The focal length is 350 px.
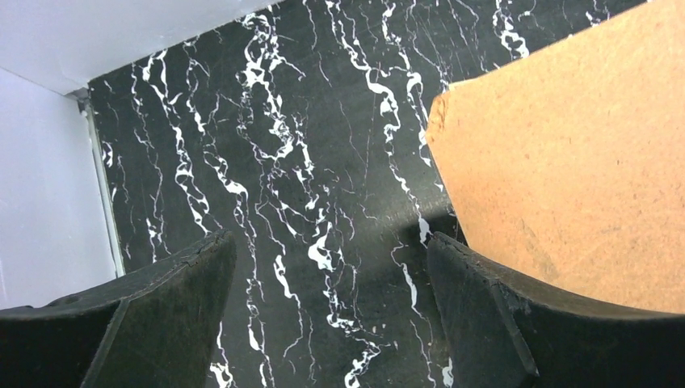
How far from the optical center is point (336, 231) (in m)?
0.420

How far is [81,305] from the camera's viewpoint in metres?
0.070

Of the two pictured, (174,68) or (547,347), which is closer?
(547,347)

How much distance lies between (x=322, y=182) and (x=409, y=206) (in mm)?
109

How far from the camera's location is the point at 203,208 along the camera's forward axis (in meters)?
0.450

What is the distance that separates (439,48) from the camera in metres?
0.433

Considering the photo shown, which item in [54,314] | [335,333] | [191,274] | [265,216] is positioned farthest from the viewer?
[265,216]

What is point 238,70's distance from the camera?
47.2 centimetres

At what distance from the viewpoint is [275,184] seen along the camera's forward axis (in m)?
0.440

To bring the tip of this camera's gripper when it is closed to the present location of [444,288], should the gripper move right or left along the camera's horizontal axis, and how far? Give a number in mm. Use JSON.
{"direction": "right", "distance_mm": 42}

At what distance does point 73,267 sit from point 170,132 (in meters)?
0.209

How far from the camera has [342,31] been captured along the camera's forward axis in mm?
457

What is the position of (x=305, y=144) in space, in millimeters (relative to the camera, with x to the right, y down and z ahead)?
(-38, -67, 442)

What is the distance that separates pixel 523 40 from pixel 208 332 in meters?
0.468

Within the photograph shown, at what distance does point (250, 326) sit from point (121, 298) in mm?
371

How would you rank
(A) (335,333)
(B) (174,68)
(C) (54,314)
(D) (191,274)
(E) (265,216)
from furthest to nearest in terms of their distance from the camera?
(B) (174,68) → (E) (265,216) → (A) (335,333) → (D) (191,274) → (C) (54,314)

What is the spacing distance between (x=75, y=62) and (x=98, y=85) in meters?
0.038

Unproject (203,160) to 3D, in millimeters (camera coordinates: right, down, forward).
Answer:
(-176, -49, 460)

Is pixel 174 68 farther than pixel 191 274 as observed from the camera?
Yes

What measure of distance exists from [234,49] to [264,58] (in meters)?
0.047

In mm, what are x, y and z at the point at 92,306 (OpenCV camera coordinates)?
(-49, 22, 69)

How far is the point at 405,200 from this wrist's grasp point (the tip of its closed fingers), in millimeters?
276

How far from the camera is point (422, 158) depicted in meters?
0.417

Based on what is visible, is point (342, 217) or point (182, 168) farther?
point (182, 168)

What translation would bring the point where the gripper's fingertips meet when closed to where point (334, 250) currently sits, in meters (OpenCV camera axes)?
(0.000, 0.045, 0.267)

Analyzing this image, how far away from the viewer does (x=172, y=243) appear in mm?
450

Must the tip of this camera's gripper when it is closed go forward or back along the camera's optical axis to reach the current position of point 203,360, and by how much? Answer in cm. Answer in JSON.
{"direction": "back", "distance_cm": 3.5}
